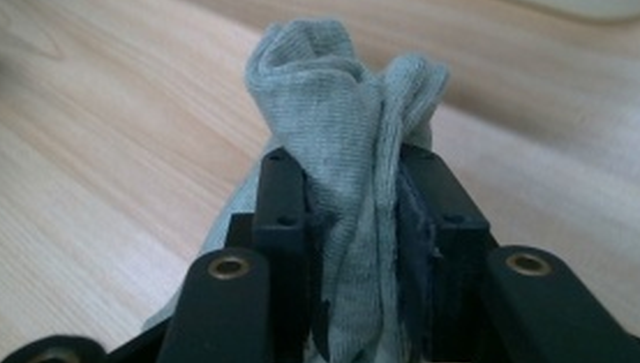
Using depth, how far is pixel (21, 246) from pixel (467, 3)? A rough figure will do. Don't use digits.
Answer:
twenty-one centimetres
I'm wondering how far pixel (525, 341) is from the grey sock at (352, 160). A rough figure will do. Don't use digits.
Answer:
four centimetres
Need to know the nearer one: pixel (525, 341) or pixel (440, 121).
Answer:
pixel (525, 341)
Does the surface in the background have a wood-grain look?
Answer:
Yes, the surface has a light wood-grain look.
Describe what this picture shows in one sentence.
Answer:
A black two-jaw gripper is pinching a soft, grey-blue piece of knitted fabric above a light wood-grain surface.
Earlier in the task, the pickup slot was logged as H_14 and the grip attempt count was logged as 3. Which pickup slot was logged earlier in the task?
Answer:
The pickup slot was logged as H_14.
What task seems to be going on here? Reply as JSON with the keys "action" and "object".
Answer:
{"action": "gripping", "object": "soft grey-blue fabric item"}
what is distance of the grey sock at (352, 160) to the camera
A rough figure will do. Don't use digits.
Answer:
nine centimetres
